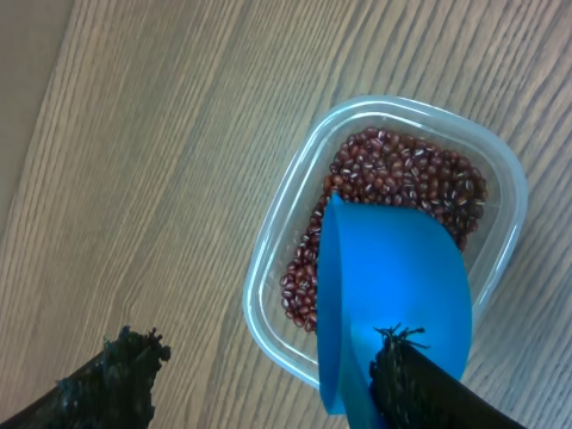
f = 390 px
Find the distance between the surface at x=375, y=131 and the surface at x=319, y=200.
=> I'd say 5.4 cm.
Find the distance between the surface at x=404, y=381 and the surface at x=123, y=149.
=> I'd say 31.4 cm.
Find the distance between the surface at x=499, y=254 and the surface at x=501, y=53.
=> I'd say 13.6 cm.
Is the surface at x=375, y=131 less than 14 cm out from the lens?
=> No
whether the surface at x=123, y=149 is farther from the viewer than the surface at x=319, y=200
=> Yes
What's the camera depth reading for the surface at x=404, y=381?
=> That's 7.9 cm.
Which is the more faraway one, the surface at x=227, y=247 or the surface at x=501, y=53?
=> I think the surface at x=227, y=247.
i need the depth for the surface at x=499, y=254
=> That's 19.0 cm.
